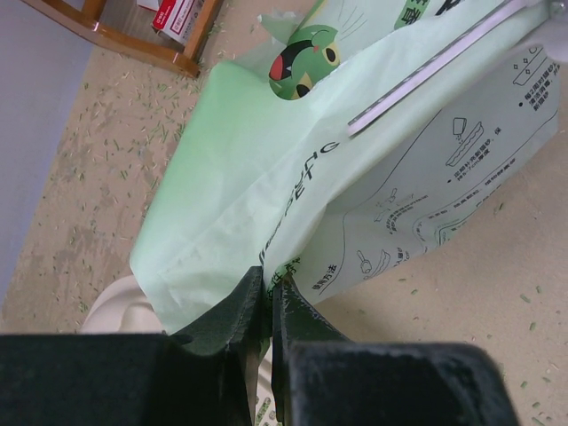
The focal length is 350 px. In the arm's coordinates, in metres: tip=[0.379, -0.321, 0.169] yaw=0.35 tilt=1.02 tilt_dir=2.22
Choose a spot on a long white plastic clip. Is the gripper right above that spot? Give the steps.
Long white plastic clip: pixel (488, 21)
Where the gripper would land: (353, 267)
Error right in the image ≈ 0.086 m
Error up in the image ≈ 0.081 m
Image right, in the arm's axes = (cos(yaw), sin(yaw)) = (cos(0.35), sin(0.35)) = (0.939, 0.343)
Image up, in the arm's axes = (-sin(yaw), cos(yaw)) = (-0.343, 0.939)
Move = error right * image right + error up * image up = 0.086 * (0.939, 0.343) + 0.081 * (-0.343, 0.939) = (0.053, 0.106) m
Target = tip + move = (0.379, -0.321) + (0.053, 0.106) = (0.432, -0.215) m
Distance to move = sqrt(0.053^2 + 0.106^2) = 0.119 m
Lined up (within 0.02 m)? 0.119 >= 0.02, so no
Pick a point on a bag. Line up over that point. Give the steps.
Bag: pixel (269, 185)
Where the gripper would land: (353, 267)
Error right in the image ≈ 0.006 m, after correcting for the viewing angle (in raw pixels, the point is left of the landing spot)
Error up in the image ≈ 0.035 m
Image right, in the arm's axes = (cos(yaw), sin(yaw)) = (cos(0.35), sin(0.35)) = (0.939, 0.343)
Image up, in the arm's axes = (-sin(yaw), cos(yaw)) = (-0.343, 0.939)
Move = error right * image right + error up * image up = 0.006 * (0.939, 0.343) + 0.035 * (-0.343, 0.939) = (-0.006, 0.035) m
Target = tip + move = (0.379, -0.321) + (-0.006, 0.035) = (0.373, -0.286) m
Distance to move = sqrt((-0.006)^2 + 0.035^2) = 0.036 m
Already lined up (within 0.02 m)? 0.036 >= 0.02, so no
